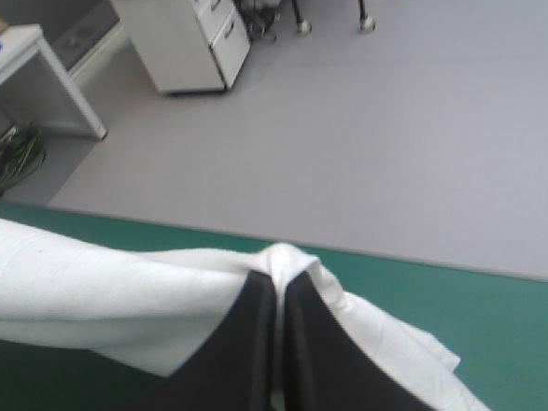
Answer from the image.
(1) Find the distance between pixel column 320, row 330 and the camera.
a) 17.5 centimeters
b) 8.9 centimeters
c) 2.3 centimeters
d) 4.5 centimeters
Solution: b) 8.9 centimeters
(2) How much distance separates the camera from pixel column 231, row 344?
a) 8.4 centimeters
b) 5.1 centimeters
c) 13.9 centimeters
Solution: a) 8.4 centimeters
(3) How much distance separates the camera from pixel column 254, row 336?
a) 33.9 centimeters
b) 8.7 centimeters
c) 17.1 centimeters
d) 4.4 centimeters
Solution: b) 8.7 centimeters
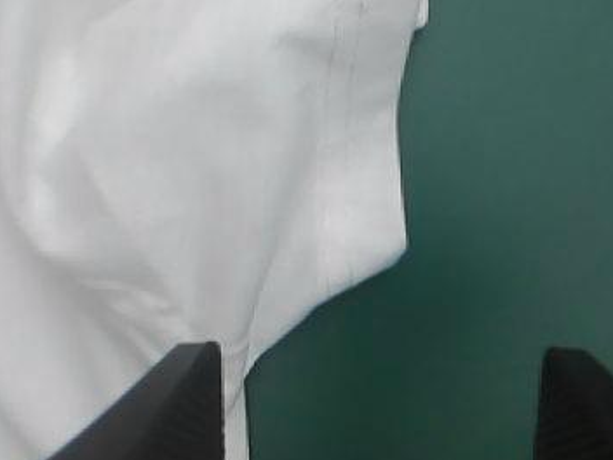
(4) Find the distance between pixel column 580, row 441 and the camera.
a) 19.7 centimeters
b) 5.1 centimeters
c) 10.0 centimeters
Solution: c) 10.0 centimeters
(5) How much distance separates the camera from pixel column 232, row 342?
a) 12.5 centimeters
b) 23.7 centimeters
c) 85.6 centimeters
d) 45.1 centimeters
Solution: b) 23.7 centimeters
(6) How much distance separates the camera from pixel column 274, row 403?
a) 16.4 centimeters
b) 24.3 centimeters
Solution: b) 24.3 centimeters
